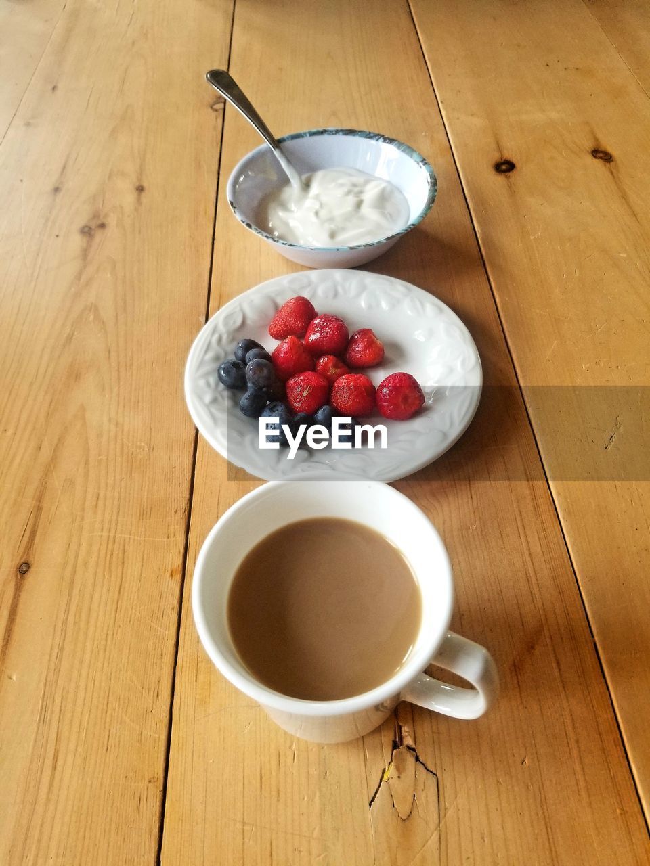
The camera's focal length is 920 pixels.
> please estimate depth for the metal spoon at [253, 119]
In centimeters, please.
The metal spoon at [253, 119] sits about 60.8 centimeters away.
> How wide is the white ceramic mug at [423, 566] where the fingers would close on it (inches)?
My estimate is 4.0 inches.
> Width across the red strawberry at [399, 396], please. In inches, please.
1.0 inches, roughly.
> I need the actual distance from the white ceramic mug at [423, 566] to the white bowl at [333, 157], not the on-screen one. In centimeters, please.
That's roughly 33.6 centimeters.
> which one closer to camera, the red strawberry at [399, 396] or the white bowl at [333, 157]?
The red strawberry is in front.
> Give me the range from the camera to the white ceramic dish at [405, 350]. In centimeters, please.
Around 51.6 centimeters.
